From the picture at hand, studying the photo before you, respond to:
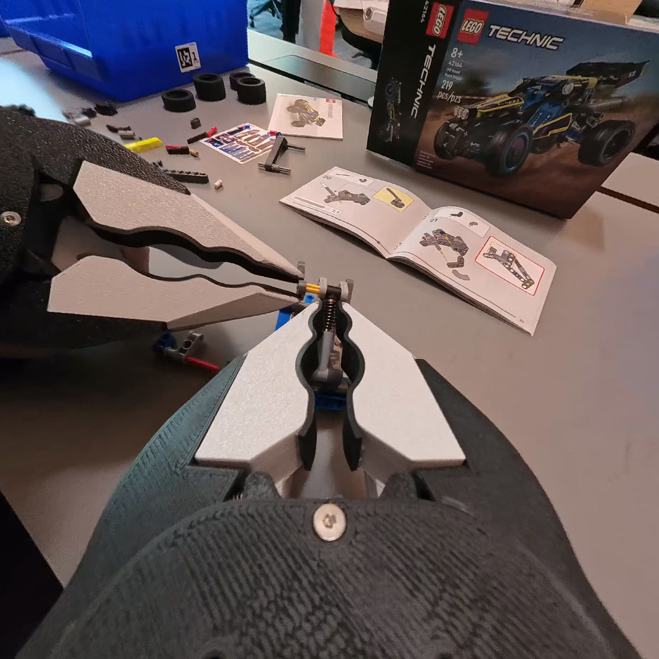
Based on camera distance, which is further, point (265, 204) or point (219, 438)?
point (265, 204)

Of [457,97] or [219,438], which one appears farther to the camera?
[457,97]

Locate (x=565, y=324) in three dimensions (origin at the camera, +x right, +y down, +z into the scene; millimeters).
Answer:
(197, -4, 230)

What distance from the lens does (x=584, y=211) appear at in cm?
32.9

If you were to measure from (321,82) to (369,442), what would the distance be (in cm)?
64.6

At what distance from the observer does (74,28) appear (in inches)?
17.49

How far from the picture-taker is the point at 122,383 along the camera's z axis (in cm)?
17.6

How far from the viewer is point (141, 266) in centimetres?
17.1

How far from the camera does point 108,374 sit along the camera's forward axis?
0.586 feet

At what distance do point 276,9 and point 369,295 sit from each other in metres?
5.078

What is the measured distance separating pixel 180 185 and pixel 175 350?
10.5 cm

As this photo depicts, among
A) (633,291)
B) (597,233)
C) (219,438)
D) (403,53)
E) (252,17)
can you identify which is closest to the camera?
(219,438)

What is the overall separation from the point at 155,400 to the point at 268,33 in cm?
433.6

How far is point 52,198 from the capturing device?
0.358 ft

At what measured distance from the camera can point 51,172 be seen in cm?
11.0

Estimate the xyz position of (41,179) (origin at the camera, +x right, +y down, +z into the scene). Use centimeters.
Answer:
(-11.6, -6.0, 11.1)

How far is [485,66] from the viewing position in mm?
257
